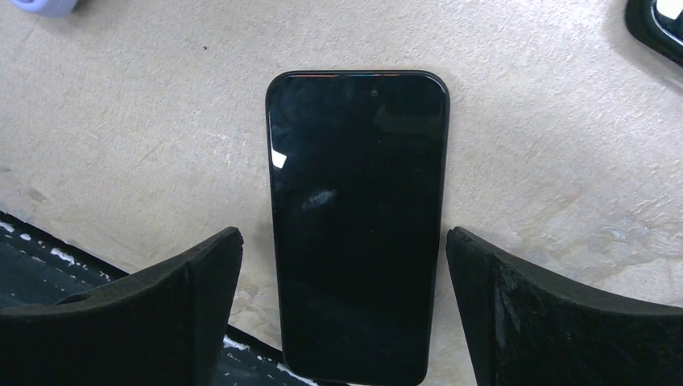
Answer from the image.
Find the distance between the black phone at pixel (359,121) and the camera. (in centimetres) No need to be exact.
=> roughly 14 cm
